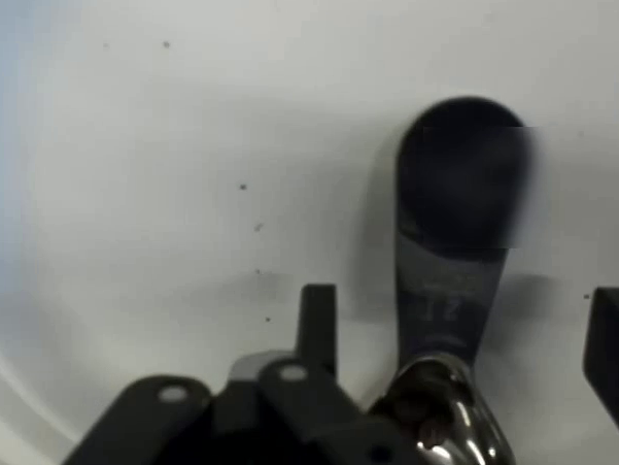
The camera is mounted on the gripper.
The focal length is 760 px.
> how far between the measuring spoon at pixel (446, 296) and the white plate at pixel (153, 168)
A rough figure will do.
0.07 meters
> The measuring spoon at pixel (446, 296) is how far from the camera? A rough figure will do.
0.17 meters
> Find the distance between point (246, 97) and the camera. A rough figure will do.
0.15 meters
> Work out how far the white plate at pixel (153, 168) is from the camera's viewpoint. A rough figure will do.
0.16 meters
